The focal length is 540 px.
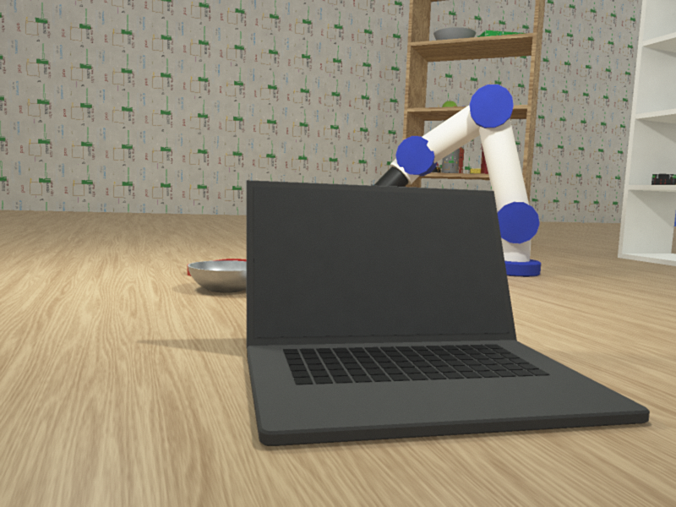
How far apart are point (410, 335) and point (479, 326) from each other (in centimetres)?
9.4

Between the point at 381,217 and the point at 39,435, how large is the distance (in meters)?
0.450

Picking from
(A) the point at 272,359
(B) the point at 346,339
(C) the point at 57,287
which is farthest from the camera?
(C) the point at 57,287

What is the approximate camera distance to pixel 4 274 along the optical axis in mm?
1096

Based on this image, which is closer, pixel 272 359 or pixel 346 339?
pixel 272 359

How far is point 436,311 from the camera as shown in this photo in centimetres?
67.8

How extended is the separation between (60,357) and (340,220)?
358 millimetres

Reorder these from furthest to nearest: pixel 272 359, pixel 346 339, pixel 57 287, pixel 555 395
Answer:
1. pixel 57 287
2. pixel 346 339
3. pixel 272 359
4. pixel 555 395

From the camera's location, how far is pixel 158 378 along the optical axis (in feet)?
1.757

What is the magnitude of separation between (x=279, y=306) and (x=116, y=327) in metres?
0.244

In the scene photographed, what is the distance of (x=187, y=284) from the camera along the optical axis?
3.481 feet

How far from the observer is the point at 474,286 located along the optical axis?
700mm

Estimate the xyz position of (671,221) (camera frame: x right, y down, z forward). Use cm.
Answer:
(123.0, -11.7, 198.3)

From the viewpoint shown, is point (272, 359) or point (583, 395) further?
point (272, 359)

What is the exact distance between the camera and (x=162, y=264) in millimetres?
1312

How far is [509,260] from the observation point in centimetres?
137.1

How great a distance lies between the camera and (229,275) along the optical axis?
95.0 cm

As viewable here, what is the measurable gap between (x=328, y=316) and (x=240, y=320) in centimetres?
19.0

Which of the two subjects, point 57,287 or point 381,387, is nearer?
point 381,387

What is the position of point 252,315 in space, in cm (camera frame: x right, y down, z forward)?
(-10.0, 7.3, 62.9)

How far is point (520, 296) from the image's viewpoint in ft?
3.523

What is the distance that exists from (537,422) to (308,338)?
27.8cm

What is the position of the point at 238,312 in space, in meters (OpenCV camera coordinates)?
(-0.155, 0.091, 0.837)
